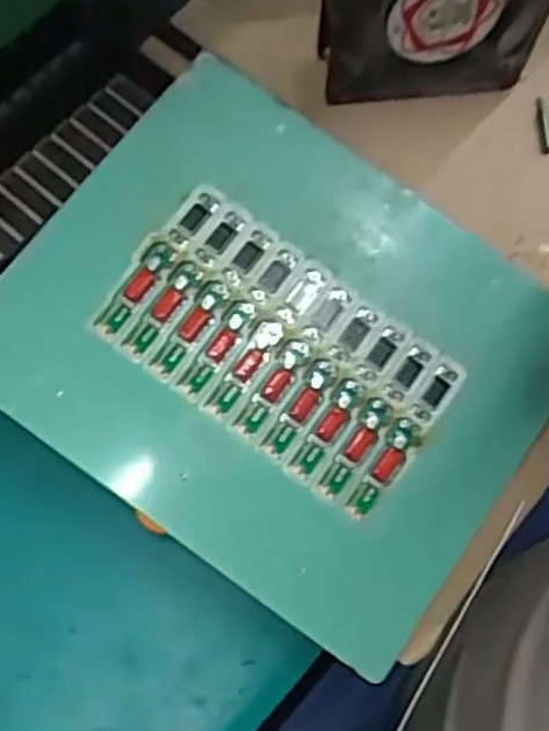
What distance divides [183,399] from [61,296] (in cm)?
7.8

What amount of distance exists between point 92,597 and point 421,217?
256mm

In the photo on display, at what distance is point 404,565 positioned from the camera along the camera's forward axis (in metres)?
0.359

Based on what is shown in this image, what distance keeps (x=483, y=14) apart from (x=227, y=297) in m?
0.204

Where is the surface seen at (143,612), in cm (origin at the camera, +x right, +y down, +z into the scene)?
(-6.4, 12.0, 36.0)

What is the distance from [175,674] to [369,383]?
170mm

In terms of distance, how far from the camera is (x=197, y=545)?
13.72 inches

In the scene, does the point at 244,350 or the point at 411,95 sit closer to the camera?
the point at 244,350

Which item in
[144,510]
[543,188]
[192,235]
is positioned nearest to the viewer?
[144,510]

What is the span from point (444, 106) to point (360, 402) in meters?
0.206

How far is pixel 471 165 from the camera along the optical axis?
471 mm

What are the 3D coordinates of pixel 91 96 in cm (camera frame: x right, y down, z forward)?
(-11.0, -16.0, 47.1)

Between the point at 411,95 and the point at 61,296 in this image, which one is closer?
the point at 61,296

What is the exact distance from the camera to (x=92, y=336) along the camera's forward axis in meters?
0.371

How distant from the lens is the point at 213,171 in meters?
0.393

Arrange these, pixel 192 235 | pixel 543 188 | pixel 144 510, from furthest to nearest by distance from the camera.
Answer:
pixel 543 188 > pixel 192 235 > pixel 144 510

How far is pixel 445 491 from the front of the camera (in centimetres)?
37.3

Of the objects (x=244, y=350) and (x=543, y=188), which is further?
(x=543, y=188)

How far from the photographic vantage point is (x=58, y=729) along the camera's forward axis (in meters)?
0.339

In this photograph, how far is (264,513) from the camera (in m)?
0.356

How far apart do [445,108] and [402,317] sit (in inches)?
6.16

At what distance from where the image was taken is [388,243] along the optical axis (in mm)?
402

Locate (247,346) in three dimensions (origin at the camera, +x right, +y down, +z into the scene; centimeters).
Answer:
(-1.4, -0.9, 37.9)
